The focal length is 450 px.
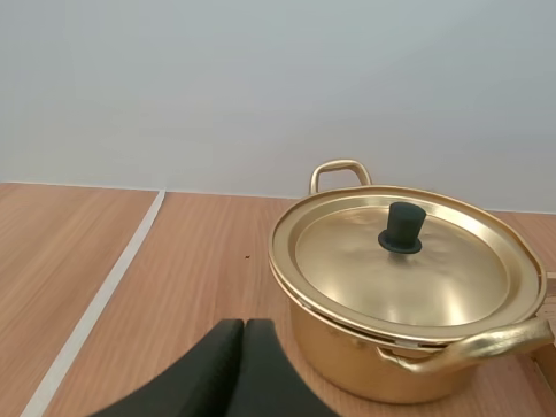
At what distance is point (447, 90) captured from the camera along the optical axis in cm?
42.8

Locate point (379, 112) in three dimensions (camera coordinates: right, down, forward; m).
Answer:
(0.101, -0.095, 0.443)

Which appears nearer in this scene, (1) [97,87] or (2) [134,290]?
(2) [134,290]

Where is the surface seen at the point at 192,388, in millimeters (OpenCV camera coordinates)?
(-15, 32, 78)

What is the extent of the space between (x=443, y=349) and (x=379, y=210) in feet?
0.466

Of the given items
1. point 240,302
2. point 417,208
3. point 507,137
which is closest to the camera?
point 417,208

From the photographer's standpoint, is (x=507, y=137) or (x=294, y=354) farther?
(x=507, y=137)

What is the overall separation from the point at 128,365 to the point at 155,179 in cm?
25.2

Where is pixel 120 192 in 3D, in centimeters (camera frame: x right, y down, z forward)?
(-17.2, -1.7, 49.4)

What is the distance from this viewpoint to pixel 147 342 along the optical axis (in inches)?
11.91

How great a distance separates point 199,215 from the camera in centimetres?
45.7

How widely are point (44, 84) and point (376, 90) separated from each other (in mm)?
326

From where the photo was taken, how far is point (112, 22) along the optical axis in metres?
0.419

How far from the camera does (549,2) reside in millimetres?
385

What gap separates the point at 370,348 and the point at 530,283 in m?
0.105

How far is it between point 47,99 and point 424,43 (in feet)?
1.216

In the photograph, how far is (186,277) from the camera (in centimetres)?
36.8

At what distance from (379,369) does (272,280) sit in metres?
0.145

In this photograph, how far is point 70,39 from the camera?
42.8cm

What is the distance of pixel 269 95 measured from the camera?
44.3cm

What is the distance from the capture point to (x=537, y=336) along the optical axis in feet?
0.618

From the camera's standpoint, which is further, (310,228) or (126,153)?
(126,153)

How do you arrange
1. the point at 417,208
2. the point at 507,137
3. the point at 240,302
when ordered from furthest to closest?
1. the point at 507,137
2. the point at 240,302
3. the point at 417,208
